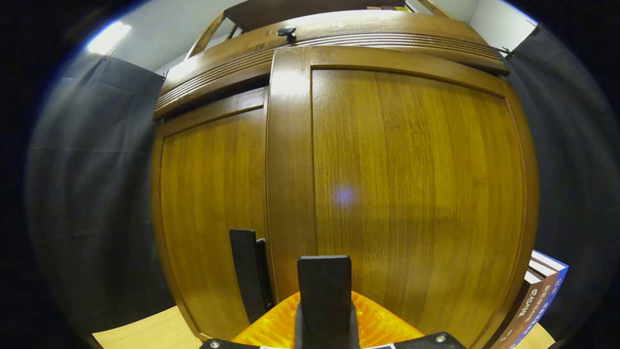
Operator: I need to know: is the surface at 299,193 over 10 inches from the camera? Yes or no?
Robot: no
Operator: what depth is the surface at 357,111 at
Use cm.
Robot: 15.6 centimetres
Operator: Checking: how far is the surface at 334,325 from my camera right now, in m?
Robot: 0.085 metres
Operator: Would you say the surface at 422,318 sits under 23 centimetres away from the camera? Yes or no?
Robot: yes
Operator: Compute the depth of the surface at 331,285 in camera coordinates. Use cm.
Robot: 10.1 centimetres
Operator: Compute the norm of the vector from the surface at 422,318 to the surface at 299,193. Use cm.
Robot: 18.3 centimetres
